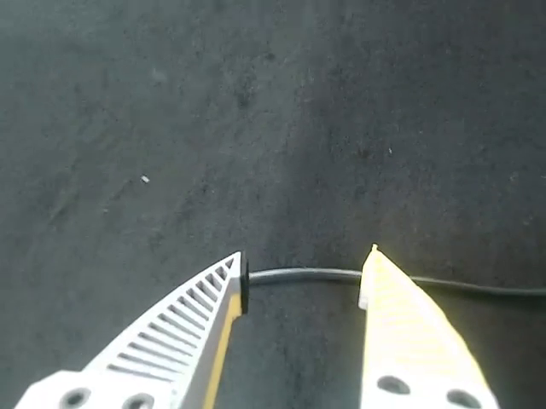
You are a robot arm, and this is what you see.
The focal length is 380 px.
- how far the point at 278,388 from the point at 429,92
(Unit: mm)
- About 165 mm.
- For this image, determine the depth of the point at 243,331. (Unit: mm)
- About 198 mm.
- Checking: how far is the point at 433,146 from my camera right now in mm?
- About 189 mm.
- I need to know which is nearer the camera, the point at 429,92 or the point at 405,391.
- The point at 405,391.
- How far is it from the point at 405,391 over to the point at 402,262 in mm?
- About 109 mm.
